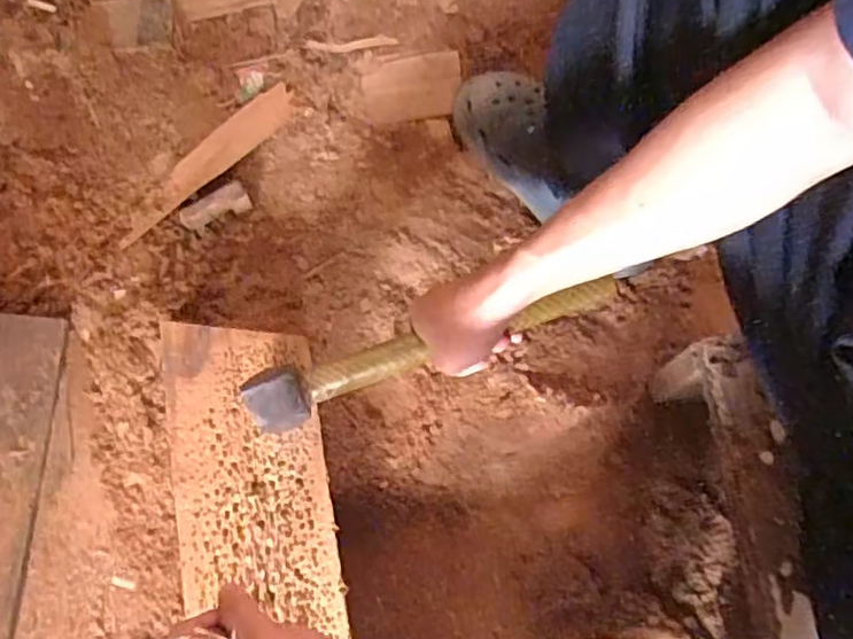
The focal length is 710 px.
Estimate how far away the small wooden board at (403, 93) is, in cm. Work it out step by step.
Endpoints: (358, 82), (461, 82)
True size ≈ 11.2 cm
Apparent size = 461 - 358 = 103 px
Depth = focal length × true size / apparent size = 710 × 11.2 / 103 = 77.2 cm
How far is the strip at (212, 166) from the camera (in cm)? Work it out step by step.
Endpoints: (121, 239), (291, 101)
True size ≈ 23.0 cm
Apparent size = √((291 - 121)² + (239 - 101)²) = 219 px
Depth = focal length × true size / apparent size = 710 × 23.0 / 219 = 74.6 cm
